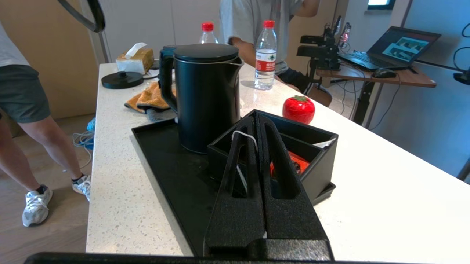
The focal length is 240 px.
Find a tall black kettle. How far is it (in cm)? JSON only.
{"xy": [208, 63], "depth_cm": 38.3}
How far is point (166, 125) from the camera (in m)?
0.568
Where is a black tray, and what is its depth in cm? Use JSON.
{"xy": [178, 166], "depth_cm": 43.8}
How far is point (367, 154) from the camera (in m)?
0.473
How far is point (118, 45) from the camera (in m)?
1.898
